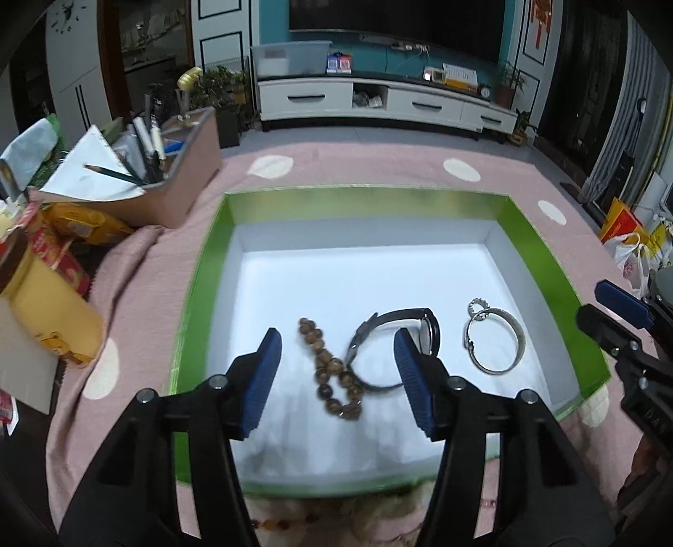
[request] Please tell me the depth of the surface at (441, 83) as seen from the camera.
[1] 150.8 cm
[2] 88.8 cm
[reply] 1
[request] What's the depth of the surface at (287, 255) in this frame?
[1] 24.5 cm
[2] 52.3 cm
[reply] 1
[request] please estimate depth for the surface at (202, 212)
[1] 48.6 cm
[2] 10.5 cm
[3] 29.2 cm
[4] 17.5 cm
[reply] 3
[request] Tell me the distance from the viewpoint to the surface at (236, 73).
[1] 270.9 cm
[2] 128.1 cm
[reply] 2
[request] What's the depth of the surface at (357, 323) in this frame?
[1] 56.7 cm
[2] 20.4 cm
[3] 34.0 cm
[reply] 2
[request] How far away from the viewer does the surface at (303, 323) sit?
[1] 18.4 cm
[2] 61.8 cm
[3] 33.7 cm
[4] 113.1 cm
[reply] 1
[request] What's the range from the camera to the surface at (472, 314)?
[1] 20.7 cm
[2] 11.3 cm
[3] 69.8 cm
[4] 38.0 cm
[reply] 1
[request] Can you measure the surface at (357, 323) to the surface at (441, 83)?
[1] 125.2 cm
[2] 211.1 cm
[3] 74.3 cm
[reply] 2
